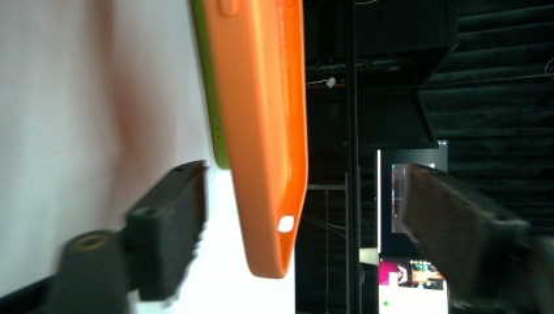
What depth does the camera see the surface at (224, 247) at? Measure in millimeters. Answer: The camera is 201 mm from the surface at (224, 247).
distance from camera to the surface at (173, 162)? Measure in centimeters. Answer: About 14.6 cm from the camera.
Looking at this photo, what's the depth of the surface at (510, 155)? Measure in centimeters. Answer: Roughly 181.4 cm.
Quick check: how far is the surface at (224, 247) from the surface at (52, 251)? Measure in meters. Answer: Best guess: 0.123 m.
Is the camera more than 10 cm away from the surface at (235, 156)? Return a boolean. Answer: false
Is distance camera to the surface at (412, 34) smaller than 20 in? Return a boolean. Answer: false
